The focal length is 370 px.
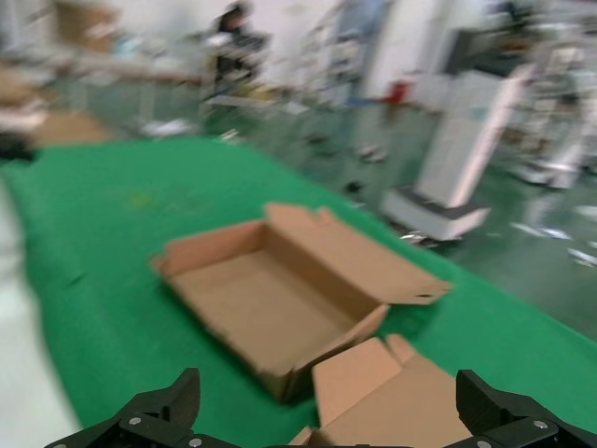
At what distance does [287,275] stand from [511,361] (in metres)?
0.347

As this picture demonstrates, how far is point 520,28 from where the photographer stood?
86.76 inches

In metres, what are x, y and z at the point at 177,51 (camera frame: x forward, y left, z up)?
(4.793, 1.623, 2.305)

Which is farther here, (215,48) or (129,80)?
(129,80)

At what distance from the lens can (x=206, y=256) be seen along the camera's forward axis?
1.779 feet

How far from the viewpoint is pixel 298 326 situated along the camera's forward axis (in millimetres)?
484

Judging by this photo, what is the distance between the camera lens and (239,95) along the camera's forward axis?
4.908m

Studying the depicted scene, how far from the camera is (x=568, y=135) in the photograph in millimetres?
4551

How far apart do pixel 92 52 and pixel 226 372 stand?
9.416 ft

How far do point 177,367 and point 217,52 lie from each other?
468.1cm

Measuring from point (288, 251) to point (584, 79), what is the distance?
17.449 ft

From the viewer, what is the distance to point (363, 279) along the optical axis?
1.765 ft

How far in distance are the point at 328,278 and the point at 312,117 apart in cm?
535.7

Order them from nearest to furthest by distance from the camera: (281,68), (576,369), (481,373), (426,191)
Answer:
1. (481,373)
2. (576,369)
3. (426,191)
4. (281,68)

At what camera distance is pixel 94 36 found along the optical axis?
2.476 m

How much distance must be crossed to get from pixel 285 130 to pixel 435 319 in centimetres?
433.7

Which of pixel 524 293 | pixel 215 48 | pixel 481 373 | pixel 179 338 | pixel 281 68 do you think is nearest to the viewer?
pixel 179 338

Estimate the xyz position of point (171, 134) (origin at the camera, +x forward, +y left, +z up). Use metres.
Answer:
(3.625, 1.287, 0.909)

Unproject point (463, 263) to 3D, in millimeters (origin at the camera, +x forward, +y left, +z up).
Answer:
(2468, -1102, -253)

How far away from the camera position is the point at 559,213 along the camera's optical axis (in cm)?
397.1

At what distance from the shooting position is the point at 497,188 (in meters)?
4.321

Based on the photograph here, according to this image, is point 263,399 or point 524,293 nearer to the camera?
point 263,399
